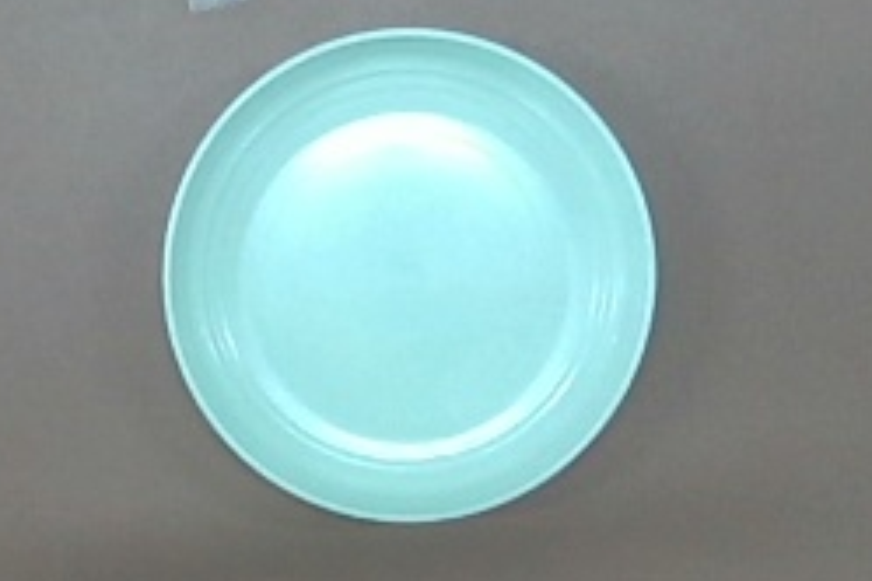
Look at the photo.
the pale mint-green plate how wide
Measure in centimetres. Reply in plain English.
The true width of the pale mint-green plate is 19.5 centimetres.
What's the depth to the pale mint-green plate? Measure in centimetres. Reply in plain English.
The distance between the lens and the pale mint-green plate is 56.2 centimetres.
